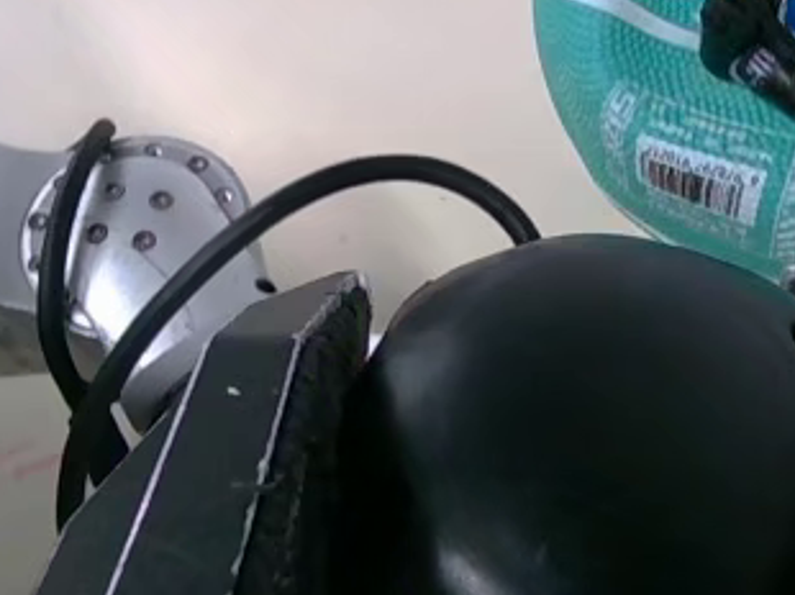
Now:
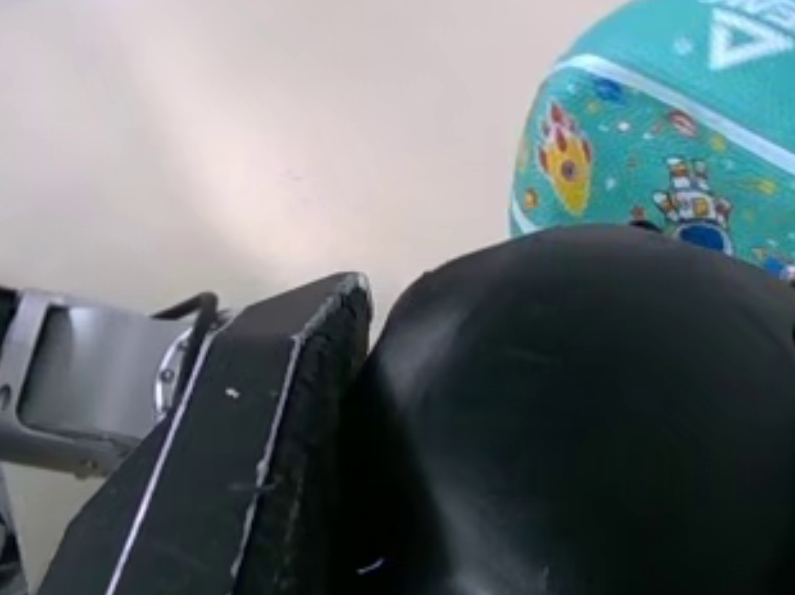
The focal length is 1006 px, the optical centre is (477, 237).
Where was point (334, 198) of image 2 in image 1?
[290, 68]
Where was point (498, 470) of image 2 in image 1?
on the gripper
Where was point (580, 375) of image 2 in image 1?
on the gripper
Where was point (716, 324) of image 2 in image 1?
on the gripper
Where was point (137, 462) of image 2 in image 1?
on the gripper
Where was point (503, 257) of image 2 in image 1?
on the gripper
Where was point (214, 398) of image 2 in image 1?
on the gripper
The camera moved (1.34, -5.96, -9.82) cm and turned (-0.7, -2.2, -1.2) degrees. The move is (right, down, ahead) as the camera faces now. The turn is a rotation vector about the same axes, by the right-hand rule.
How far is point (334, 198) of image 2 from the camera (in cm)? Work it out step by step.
Same point in image 1: (290, 68)
Lens distortion: small
Without the rotation = (290, 68) rotated by (0.7, 2.2, 1.2) degrees = (333, 53)
Parallax in y = 53 − 198 = -145 px
Pixels from centre = 53 − 237 = -184 px
Depth = (focal length × move down − pixels from centre × move ahead) / parallax = (1006 × (-5.96) − (-184) × (-9.82)) / (-145) = (-5995.76 − 1806.88) / (-145) = -7802.64 / (-145) = 53.8 cm
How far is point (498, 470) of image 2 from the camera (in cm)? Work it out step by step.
Same point in image 1: it moves with the camera, so can't triangulate
Estimated depth ≈ 7.4 cm
